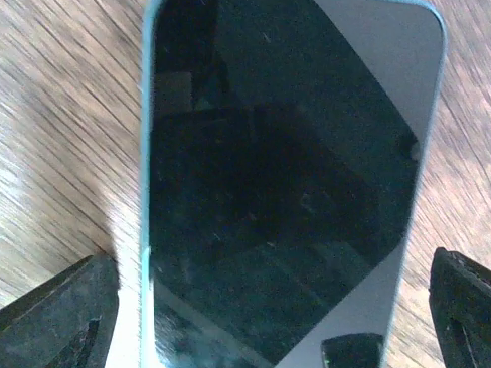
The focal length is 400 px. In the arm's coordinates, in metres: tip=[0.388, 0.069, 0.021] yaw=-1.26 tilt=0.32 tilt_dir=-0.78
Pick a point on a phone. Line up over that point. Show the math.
Phone: pixel (290, 92)
Where the gripper would land: (265, 260)
Error right in the image ≈ 0.006 m
Error up in the image ≈ 0.044 m
Image right, in the arm's axes = (cos(yaw), sin(yaw)) = (cos(-1.26), sin(-1.26)) = (0.306, -0.952)
Image up, in the arm's axes = (-sin(yaw), cos(yaw)) = (0.952, 0.306)
Move = error right × image right + error up × image up = 0.006 × (0.306, -0.952) + 0.044 × (0.952, 0.306) = (0.044, 0.008) m
New position = tip + move = (0.388, 0.069) + (0.044, 0.008) = (0.432, 0.077) m
Length of the move = √(0.044² + 0.008²) = 0.045 m
Already lined up (within 0.02 m)? 0.045 ≥ 0.02, so no
